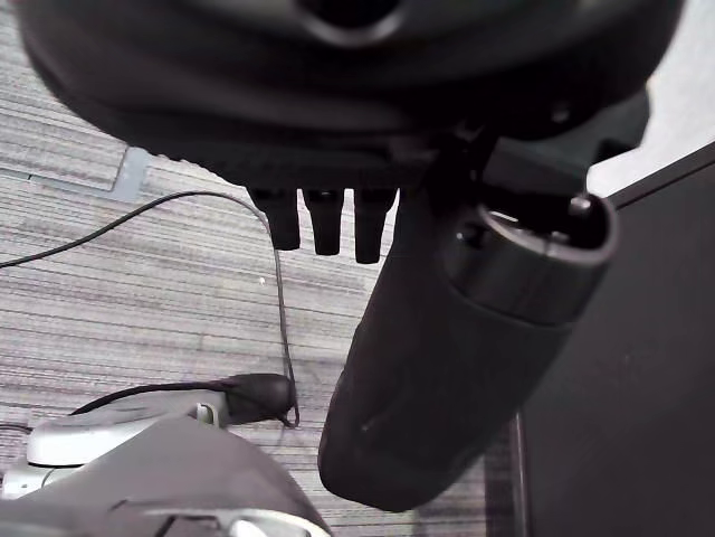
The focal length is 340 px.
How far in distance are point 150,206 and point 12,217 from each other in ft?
0.613

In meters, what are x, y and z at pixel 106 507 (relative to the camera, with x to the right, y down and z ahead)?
(-0.067, 0.061, 0.090)

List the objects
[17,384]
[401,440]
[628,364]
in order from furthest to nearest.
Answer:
1. [17,384]
2. [628,364]
3. [401,440]

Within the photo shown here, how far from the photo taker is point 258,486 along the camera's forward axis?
4.38 inches

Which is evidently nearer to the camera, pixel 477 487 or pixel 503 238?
pixel 503 238

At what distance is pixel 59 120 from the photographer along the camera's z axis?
57.2cm

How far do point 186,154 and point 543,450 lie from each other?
44.4 cm

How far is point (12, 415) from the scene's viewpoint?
0.449 m

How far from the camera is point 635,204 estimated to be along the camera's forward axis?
317mm

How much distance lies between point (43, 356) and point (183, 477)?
54.1cm

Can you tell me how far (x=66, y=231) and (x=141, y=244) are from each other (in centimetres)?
10.5

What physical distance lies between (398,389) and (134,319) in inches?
22.89

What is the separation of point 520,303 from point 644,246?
34.0 centimetres

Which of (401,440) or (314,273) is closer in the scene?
(401,440)

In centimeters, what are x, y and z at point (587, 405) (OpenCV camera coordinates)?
(22.4, 12.3, 33.3)

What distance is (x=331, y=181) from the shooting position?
70 millimetres

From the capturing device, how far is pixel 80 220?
1.778ft

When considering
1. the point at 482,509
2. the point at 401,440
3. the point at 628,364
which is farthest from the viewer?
the point at 482,509

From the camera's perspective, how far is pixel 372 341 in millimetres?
75

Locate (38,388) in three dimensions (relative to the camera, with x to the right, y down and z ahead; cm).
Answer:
(-44.5, 15.1, 46.7)

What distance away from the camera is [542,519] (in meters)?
0.363

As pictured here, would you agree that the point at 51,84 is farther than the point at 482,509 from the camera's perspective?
No

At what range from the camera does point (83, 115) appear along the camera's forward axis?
0.200 feet
